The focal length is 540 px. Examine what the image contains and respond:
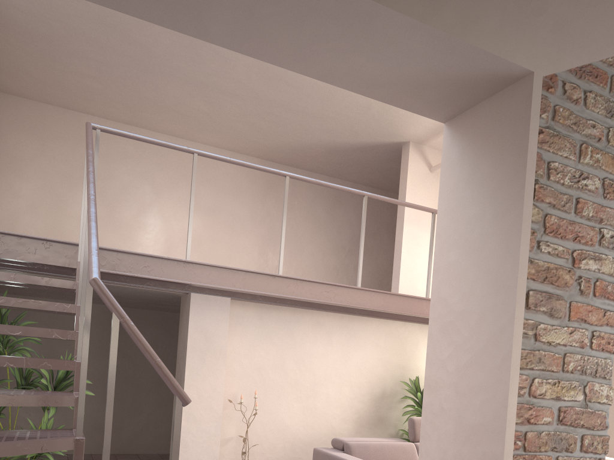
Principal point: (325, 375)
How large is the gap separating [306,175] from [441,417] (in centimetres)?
694

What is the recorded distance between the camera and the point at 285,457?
6.01 metres

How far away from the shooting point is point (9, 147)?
6264 millimetres

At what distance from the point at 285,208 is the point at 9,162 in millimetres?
3573

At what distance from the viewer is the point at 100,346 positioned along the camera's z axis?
7.34 metres

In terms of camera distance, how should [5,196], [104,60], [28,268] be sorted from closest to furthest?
[28,268], [104,60], [5,196]

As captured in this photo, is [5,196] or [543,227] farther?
[5,196]

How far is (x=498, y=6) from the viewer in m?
1.43

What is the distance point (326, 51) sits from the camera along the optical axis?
1475 mm

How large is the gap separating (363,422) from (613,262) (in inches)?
192

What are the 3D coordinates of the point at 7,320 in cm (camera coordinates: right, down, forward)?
(-284, -49, 486)

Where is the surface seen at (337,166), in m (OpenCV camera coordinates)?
(0.17, -2.95, 7.70)

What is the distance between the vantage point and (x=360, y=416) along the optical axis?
642cm

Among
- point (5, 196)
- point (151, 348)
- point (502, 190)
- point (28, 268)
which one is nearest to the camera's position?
point (502, 190)

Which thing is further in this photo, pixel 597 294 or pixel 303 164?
pixel 303 164

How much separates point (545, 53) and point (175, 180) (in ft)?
20.9

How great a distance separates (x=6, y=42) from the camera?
518 cm

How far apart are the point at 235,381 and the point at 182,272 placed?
1411 millimetres

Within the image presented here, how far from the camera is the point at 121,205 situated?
683cm

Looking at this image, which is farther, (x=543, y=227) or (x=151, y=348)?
(x=151, y=348)

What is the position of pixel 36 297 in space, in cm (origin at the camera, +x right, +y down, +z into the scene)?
(-371, -99, 697)

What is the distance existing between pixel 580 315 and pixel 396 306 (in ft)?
13.6

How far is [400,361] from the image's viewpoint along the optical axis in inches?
262
